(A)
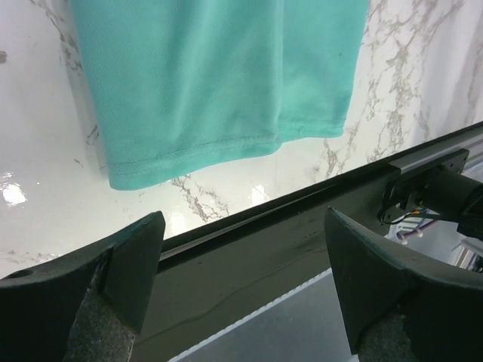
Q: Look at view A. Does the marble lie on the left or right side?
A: right
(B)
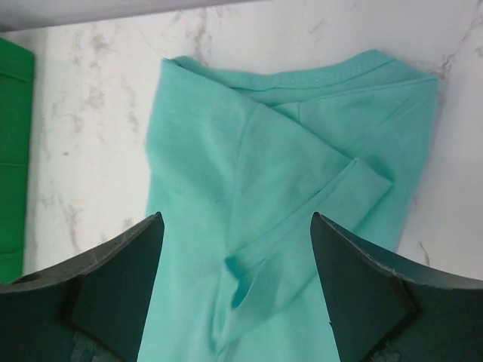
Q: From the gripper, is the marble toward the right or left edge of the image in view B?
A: left
